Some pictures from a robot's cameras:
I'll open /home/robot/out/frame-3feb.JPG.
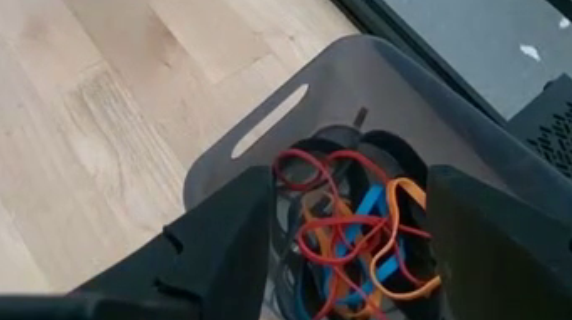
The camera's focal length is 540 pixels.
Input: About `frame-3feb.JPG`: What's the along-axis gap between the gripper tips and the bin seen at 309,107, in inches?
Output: approx. 7.4in
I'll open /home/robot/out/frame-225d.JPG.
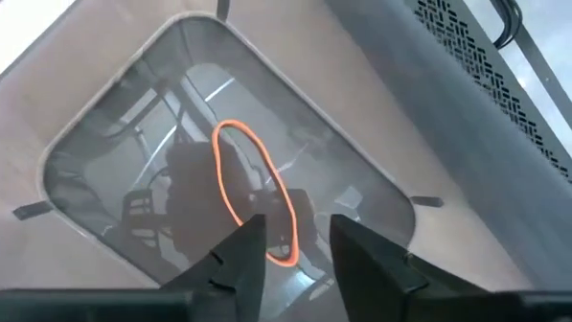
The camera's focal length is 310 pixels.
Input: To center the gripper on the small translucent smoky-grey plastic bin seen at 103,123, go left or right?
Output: left
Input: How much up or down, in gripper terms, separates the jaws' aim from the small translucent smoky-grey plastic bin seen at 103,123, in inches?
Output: up by 1.0in
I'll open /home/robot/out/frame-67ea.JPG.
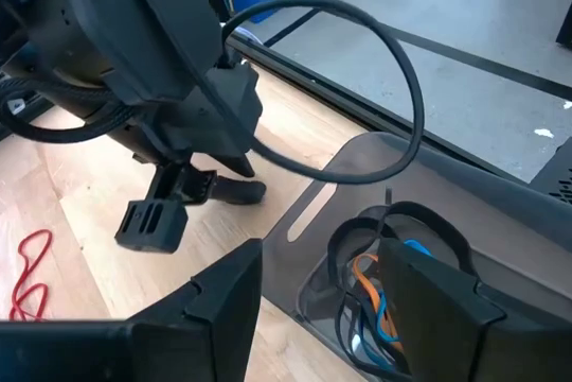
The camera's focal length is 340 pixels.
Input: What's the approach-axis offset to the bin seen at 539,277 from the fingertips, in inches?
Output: approx. 4.0in
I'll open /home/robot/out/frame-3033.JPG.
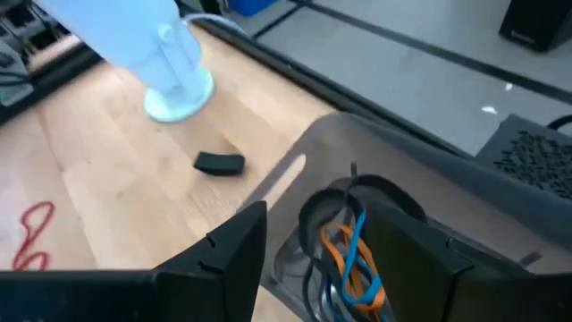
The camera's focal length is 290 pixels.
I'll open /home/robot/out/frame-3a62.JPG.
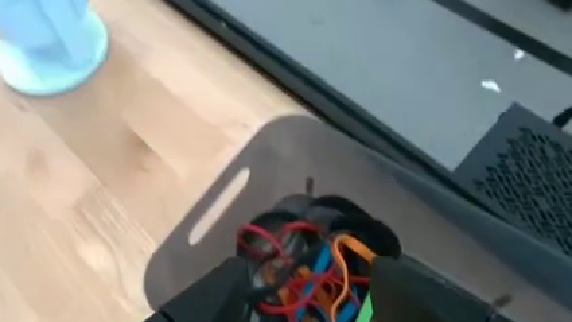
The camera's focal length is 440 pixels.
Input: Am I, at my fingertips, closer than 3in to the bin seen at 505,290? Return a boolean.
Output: false
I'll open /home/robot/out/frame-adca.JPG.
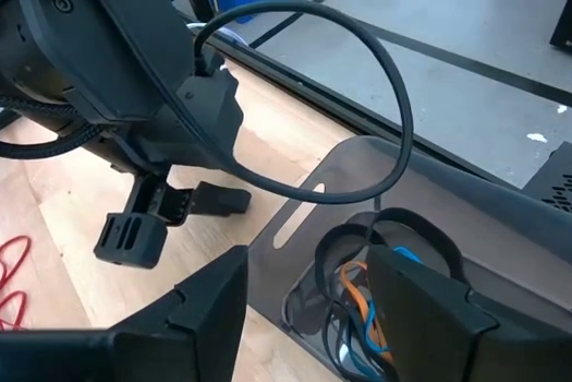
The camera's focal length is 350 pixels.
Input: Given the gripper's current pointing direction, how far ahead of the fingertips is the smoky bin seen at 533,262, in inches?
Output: approx. 4.2in
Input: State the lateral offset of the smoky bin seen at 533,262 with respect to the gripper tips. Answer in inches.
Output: right by 6.4in
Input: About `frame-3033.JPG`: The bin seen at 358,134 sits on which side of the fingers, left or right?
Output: right
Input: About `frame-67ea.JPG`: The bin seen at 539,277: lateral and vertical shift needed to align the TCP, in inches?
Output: right by 6.4in, down by 3.1in
